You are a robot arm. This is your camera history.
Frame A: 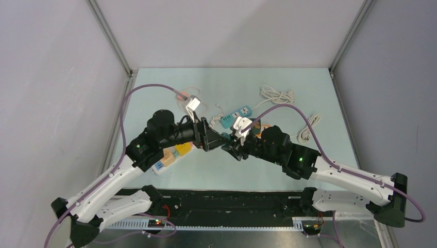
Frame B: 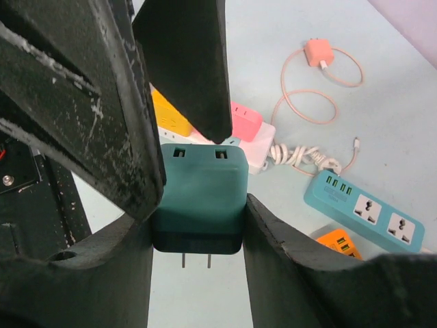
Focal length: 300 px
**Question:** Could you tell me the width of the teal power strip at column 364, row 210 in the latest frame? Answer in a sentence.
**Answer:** From the image, the width of the teal power strip at column 364, row 210 in the latest frame is estimated at 5.6 cm.

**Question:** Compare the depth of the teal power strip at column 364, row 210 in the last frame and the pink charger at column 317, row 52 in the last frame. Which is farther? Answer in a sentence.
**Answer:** Checking the teal power strip at column 364, row 210 in the last frame against the pink charger at column 317, row 52 in the last frame, the farther from the camera turns out to be the pink charger.

